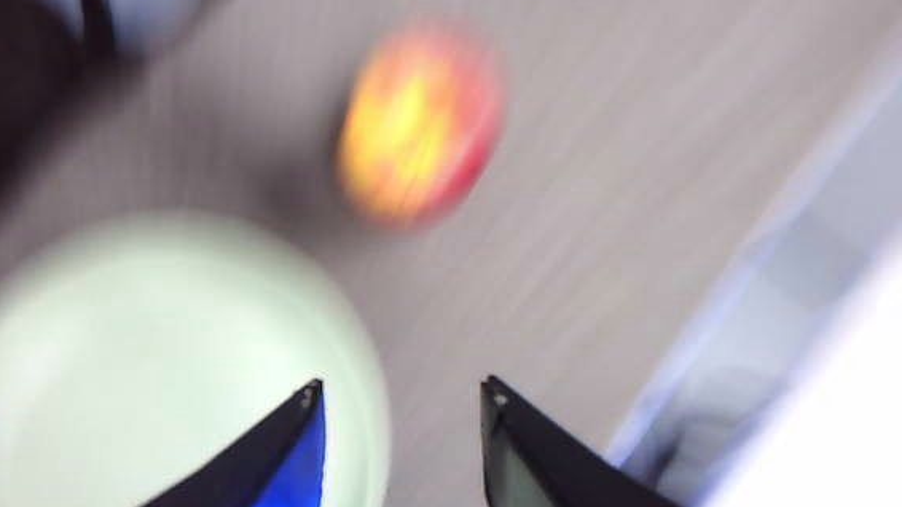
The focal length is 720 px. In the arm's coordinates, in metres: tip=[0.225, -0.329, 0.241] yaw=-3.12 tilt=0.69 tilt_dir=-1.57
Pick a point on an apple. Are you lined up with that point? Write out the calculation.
Apple: at (416, 125)
Where the gripper would land if lowered vertically: (397, 479)
Gap right in the image ≈ 0.008 m
Gap up in the image ≈ 0.143 m
Image right, in the arm's axes = (cos(yaw), sin(yaw)) = (cos(-3.12), sin(-3.12)) = (-1.000, -0.022)
Image up, in the arm's axes = (-sin(yaw), cos(yaw)) = (0.022, -1.000)
Move = gap right × image right + gap up × image up = 0.008 × (-1.000, -0.022) + 0.143 × (0.022, -1.000) = (-0.005, -0.143) m
Goal = tip + move = (0.225, -0.329) + (-0.005, -0.143) = (0.220, -0.472) m
Distance to move = √((-0.005)² + (-0.143)²) = 0.143 m
Lined up (within 0.02 m)? 0.143 ≥ 0.02, so no
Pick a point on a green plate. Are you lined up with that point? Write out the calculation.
Green plate: at (137, 383)
Where the gripper would land if lowered vertically: (397, 479)
Gap right in the image ≈ -0.122 m
Gap up in the image ≈ 0.043 m
Image right, in the arm's axes = (cos(yaw), sin(yaw)) = (cos(-3.12), sin(-3.12)) = (-1.000, -0.022)
Image up, in the arm's axes = (-sin(yaw), cos(yaw)) = (0.022, -1.000)
Move = gap right × image right + gap up × image up = -0.122 × (-1.000, -0.022) + 0.043 × (0.022, -1.000) = (0.123, -0.040) m
Goal = tip + move = (0.225, -0.329) + (0.123, -0.040) = (0.348, -0.369) m
Distance to move = √(0.123² + (-0.040)²) = 0.129 m
Lined up (within 0.02 m)? 0.129 ≥ 0.02, so no
